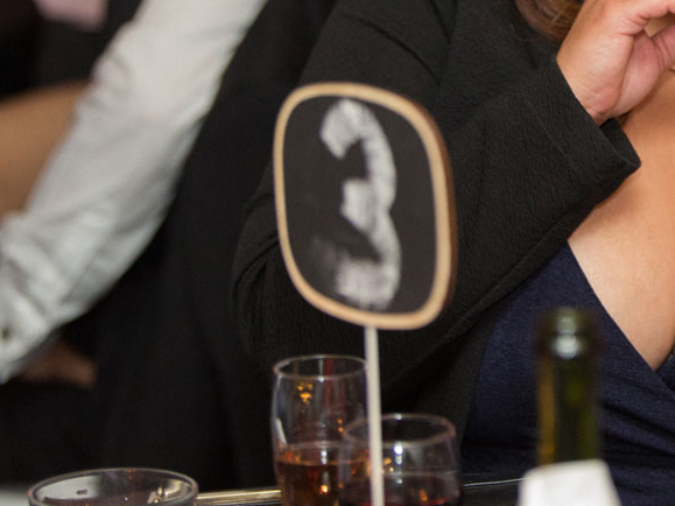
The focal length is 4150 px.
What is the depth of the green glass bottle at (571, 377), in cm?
182.7
